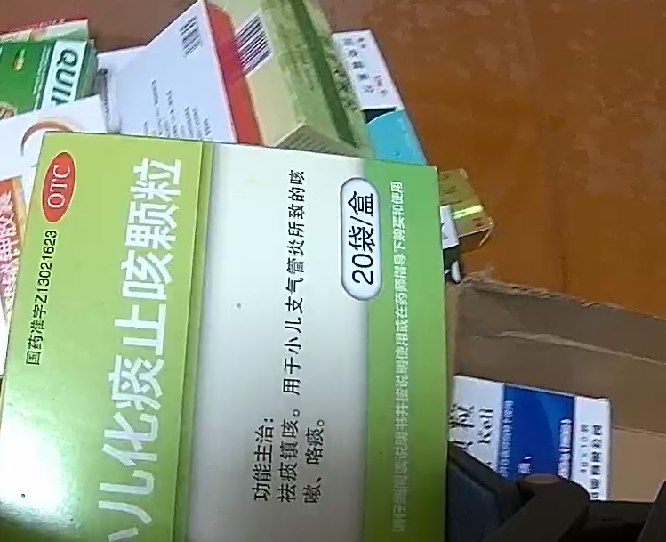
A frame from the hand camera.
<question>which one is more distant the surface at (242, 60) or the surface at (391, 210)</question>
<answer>The surface at (242, 60).</answer>
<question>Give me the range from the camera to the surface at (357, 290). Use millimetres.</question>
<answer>Approx. 120mm.</answer>
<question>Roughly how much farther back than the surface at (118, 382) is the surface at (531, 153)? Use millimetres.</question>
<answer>Approx. 303mm.</answer>
